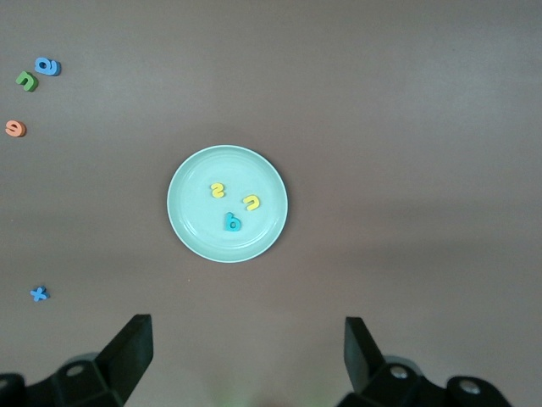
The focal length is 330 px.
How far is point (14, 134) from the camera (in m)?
0.533
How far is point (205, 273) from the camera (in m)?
0.593
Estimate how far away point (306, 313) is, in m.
0.608
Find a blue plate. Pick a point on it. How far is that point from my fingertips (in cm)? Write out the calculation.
Where the fingertips would meet: pixel (251, 324), depth ≈ 16.4 cm
Blue plate: pixel (212, 220), depth ≈ 56.3 cm
Forward = object depth − fingertip depth = 56.3 − 16.4 = 39.9 cm
Right of the fingertips ≈ -9.4 cm
Down from the fingertips ≈ -3.4 cm
Straight-line distance = √(forward² + right² + down²) = √(39.9² + (-9.4)² + (-3.4)²) = 41.1 cm
